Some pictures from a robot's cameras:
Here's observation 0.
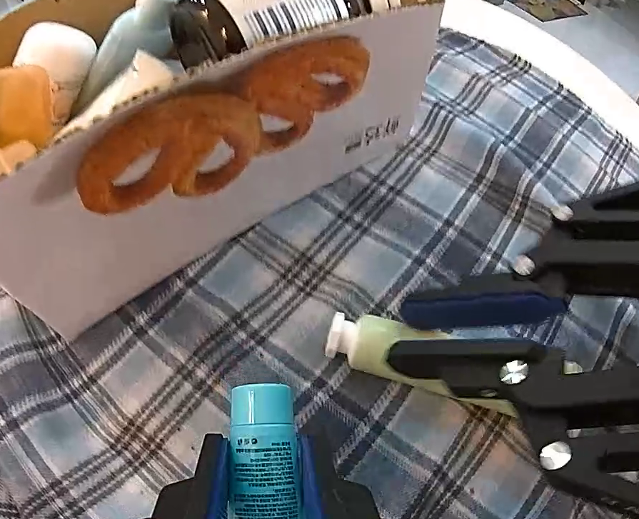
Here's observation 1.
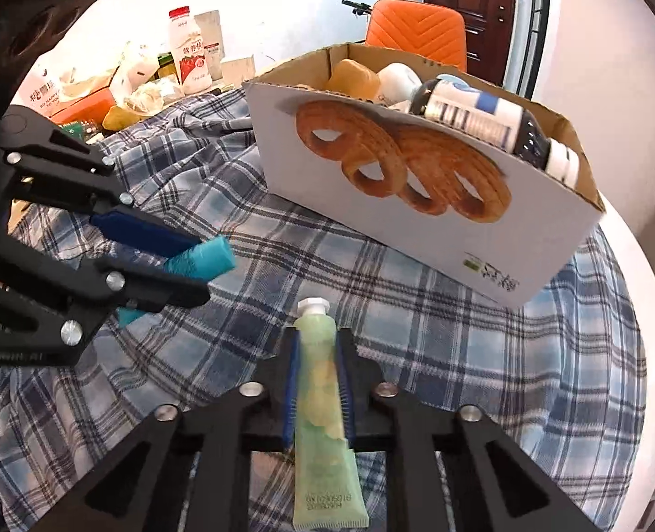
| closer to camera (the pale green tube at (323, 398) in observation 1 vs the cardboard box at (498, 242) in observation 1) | the pale green tube |
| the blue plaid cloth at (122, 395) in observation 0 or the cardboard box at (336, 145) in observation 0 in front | the blue plaid cloth |
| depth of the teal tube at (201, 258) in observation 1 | 11.8 cm |
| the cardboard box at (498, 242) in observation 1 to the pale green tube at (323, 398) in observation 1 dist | 11.1 cm |
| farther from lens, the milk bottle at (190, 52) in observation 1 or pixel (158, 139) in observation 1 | the milk bottle at (190, 52) in observation 1 |
